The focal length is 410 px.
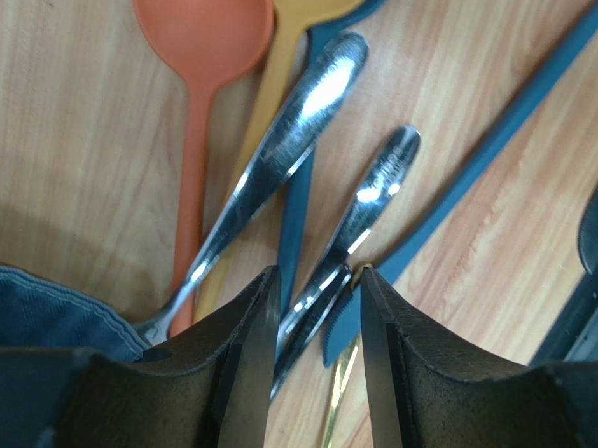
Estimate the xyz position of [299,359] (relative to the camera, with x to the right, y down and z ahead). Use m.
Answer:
(0.001, 0.060, 0.182)

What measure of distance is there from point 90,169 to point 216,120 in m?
0.048

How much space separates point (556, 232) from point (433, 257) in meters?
0.055

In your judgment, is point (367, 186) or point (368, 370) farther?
point (367, 186)

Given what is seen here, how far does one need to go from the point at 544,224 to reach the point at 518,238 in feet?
0.041

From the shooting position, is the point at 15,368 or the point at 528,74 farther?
the point at 528,74

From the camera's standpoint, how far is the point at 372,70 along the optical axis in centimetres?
14.3

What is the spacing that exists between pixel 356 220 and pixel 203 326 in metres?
0.080

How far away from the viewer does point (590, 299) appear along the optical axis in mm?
190

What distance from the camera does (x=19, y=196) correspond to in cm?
15.0

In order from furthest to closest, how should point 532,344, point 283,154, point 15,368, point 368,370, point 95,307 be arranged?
1. point 532,344
2. point 95,307
3. point 283,154
4. point 368,370
5. point 15,368

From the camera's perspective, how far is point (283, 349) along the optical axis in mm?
176

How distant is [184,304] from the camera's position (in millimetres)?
161

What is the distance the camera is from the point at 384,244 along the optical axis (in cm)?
16.6

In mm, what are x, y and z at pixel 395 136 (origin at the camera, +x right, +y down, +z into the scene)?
(35, -32, 150)

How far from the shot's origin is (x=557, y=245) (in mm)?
172

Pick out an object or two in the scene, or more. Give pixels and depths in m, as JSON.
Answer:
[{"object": "silver handle", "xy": [378, 185], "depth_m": 0.151}, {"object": "blue knife", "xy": [502, 128], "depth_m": 0.150}, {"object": "orange spoon", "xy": [201, 32], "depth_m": 0.129}, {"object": "yellow spoon", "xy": [292, 32], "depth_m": 0.133}]

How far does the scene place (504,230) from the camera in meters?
0.168
